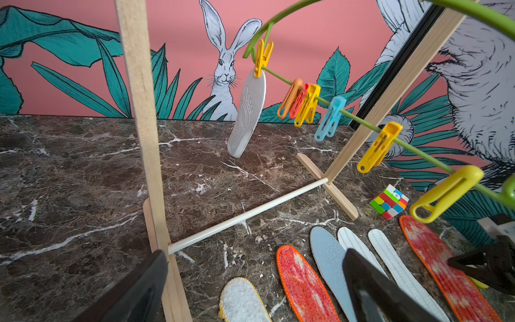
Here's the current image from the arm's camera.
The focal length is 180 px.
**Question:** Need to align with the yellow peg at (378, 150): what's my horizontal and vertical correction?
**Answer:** 133 millimeters right, 6 millimeters up

